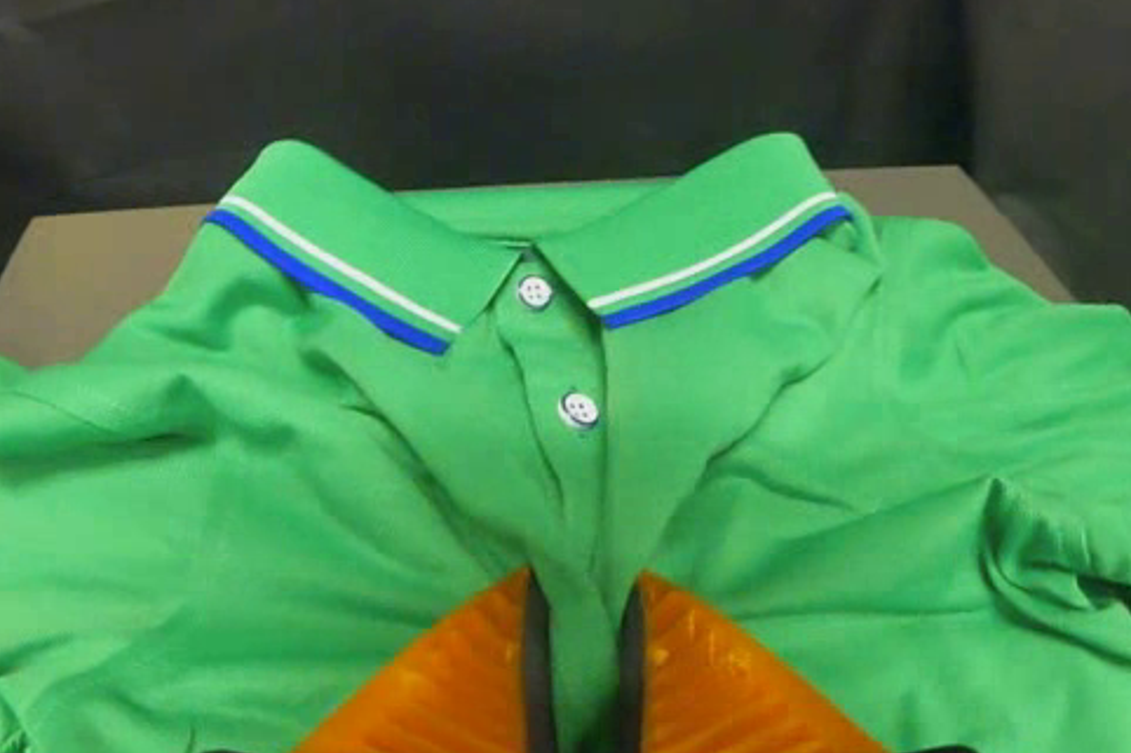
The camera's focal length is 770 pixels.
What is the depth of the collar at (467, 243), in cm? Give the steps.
Actual span ~ 15.7 cm
Edges: (252, 248), (811, 237)
Span in pixels = sqrt((811 - 252)**2 + (248 - 237)**2) = 559 px
Distance = focal length * actual span / span in pixels = 770 * 15.7 / 559 = 21.6 cm
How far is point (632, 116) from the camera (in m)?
0.816
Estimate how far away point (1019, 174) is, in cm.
80.2
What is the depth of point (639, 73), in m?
0.783
